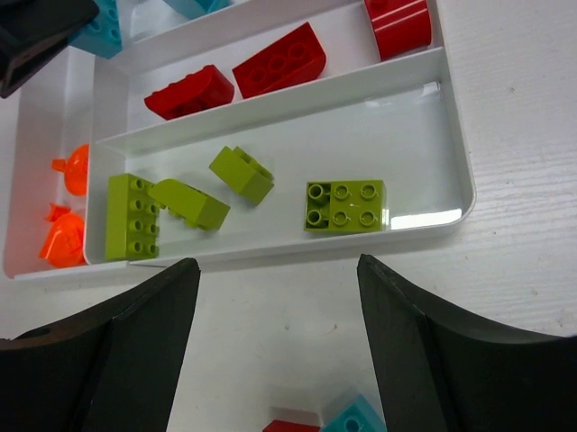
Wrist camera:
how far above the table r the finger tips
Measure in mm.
91
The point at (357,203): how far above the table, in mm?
23
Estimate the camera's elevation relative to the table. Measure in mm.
229
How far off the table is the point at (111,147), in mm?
25
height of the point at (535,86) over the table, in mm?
0
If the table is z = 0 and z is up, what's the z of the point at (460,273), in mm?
0
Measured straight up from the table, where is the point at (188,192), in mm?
35
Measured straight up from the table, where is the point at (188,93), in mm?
35
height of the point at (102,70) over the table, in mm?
33
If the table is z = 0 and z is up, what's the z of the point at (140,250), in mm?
26
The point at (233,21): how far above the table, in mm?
22
